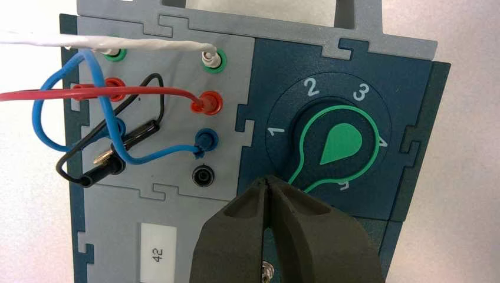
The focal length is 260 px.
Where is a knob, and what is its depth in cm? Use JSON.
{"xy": [336, 145], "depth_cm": 13.1}
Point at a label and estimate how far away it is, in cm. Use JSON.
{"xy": [157, 254], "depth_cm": 17.6}
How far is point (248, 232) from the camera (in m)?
0.08
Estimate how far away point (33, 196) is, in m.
0.26
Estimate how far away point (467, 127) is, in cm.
23.5
